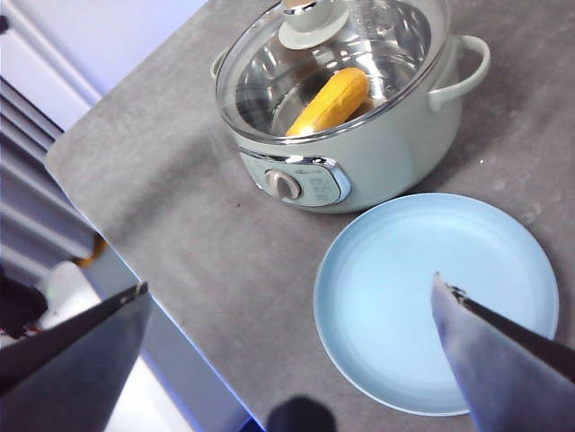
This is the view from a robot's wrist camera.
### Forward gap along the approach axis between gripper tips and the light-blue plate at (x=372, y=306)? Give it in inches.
approximately 8.3 inches

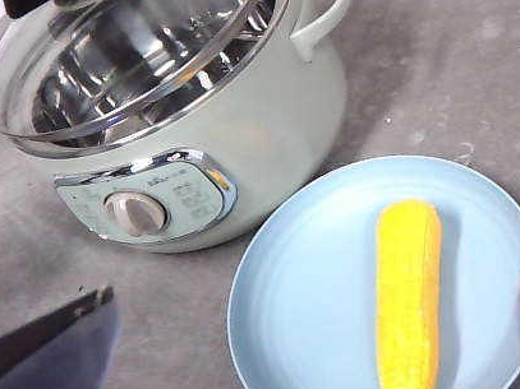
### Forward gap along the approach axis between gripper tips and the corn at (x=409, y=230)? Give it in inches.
approximately 8.0 inches

